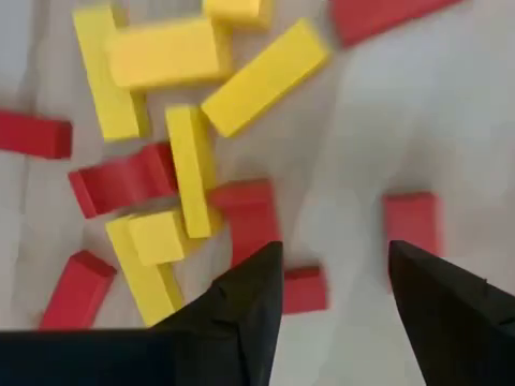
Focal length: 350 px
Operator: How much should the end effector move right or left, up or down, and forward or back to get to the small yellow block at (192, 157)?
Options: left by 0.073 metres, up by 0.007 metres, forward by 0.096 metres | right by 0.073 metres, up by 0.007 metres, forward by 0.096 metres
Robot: left by 0.073 metres, up by 0.007 metres, forward by 0.096 metres
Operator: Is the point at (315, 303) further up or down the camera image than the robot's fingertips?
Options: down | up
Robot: down
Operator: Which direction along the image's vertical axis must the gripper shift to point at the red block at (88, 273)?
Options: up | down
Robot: down
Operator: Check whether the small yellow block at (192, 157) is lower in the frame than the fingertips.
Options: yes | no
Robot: no
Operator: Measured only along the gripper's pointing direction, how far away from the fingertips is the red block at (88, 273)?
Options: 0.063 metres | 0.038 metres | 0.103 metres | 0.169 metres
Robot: 0.103 metres
